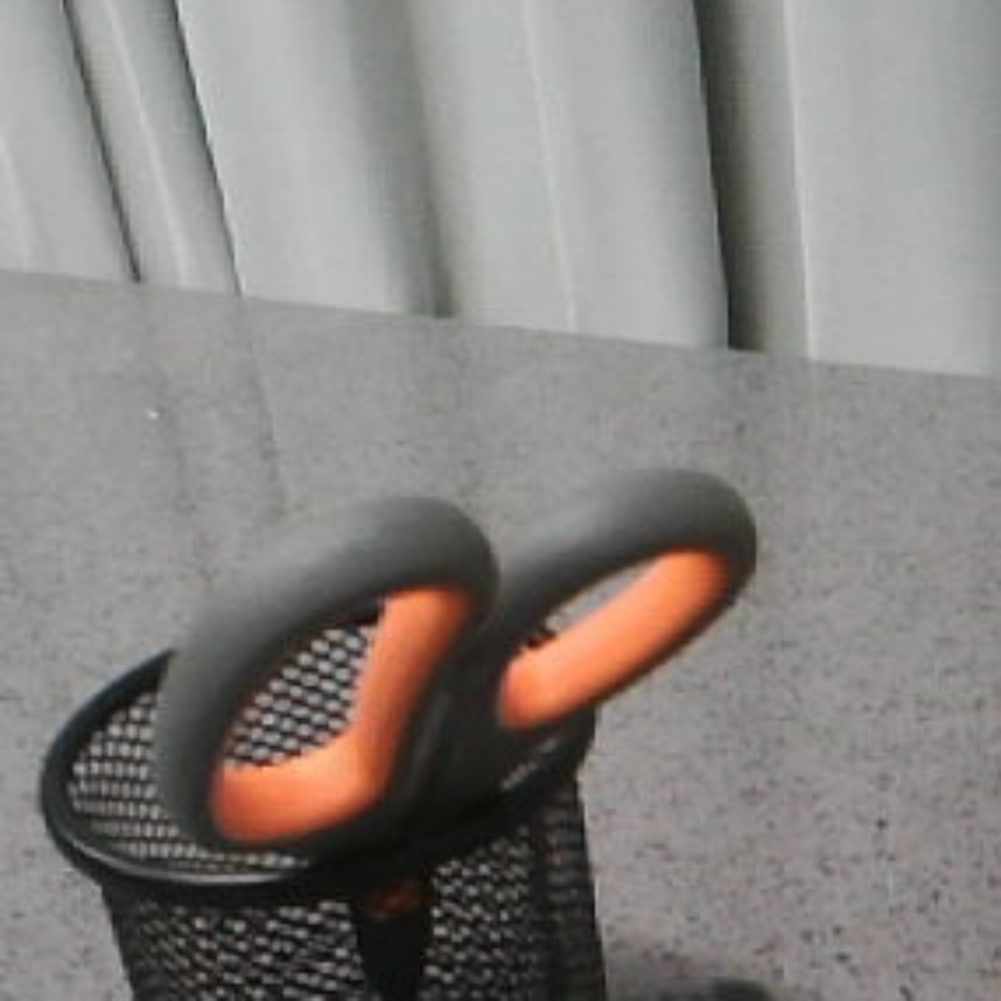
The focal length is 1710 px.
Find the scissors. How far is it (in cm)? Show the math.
Position in the image: (467, 684)
Endpoints: (180, 820), (657, 470)
Span in the image = √((657 − 180)² + (820 − 470)²) = 592 px
Physical span ≈ 7.5 cm
Distance from the camera = focal length × physical span ÷ span in the image = 1710 × 7.5 ÷ 592 = 21.7 cm
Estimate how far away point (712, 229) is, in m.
0.715
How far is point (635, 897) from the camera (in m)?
0.387
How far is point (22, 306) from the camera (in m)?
0.854
